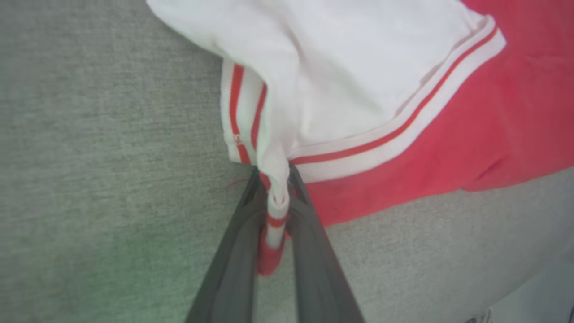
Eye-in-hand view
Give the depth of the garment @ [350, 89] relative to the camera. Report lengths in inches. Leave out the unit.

4

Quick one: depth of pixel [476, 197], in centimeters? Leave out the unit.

15

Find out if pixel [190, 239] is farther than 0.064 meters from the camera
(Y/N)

Y

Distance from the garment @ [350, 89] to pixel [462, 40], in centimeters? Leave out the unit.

8

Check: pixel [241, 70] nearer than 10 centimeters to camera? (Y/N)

Y

